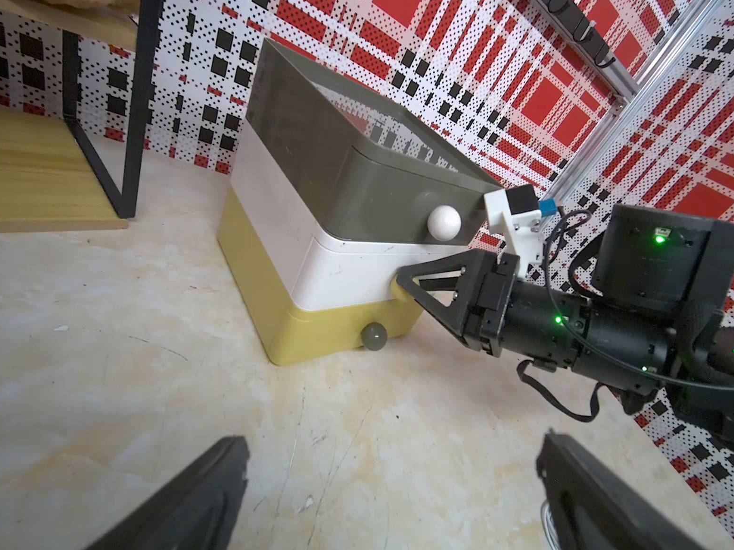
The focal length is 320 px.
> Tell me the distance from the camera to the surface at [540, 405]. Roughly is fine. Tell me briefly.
Close to 454 mm.
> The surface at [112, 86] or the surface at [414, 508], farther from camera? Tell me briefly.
The surface at [112, 86] is the more distant one.
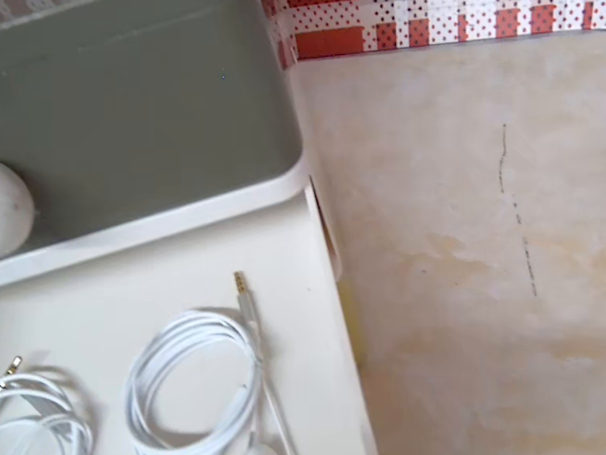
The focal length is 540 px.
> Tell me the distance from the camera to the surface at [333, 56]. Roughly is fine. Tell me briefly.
Close to 560 mm.
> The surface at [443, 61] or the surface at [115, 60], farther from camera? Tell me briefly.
The surface at [443, 61] is the more distant one.
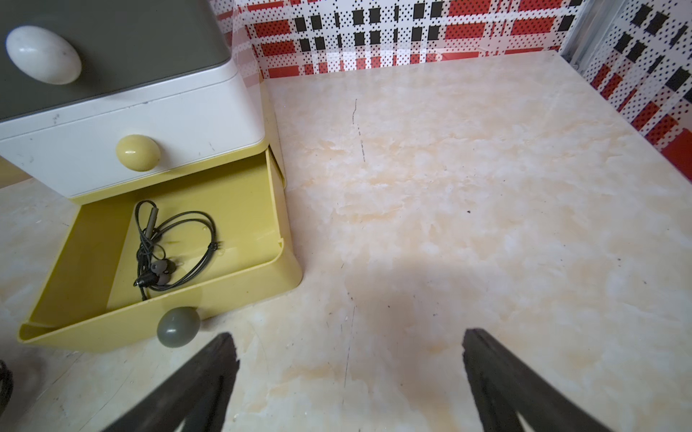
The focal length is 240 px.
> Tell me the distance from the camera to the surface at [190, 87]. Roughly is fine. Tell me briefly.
Close to 194 mm.
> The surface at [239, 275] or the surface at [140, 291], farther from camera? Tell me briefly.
The surface at [140, 291] is the more distant one.
